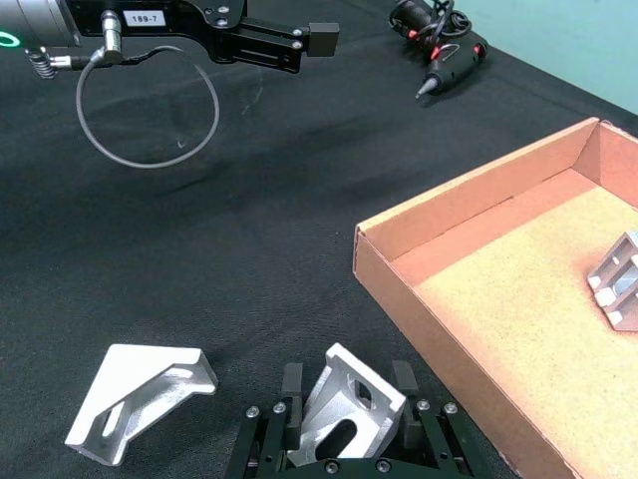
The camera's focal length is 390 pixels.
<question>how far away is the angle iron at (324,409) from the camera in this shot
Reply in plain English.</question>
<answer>Estimated at 173 mm.</answer>
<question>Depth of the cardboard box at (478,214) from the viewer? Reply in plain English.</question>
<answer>Roughly 261 mm.</answer>
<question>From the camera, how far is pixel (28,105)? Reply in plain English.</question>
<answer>Depth: 344 mm.</answer>
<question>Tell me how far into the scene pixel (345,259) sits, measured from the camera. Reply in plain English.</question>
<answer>The depth is 238 mm.</answer>
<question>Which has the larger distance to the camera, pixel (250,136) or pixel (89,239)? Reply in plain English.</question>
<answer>That would be pixel (250,136).</answer>
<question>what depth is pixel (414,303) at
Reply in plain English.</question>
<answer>Depth: 181 mm.</answer>
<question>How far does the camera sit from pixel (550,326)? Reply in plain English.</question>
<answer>Estimated at 206 mm.</answer>
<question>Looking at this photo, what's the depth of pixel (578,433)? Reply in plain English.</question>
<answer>Somewhere near 171 mm.</answer>
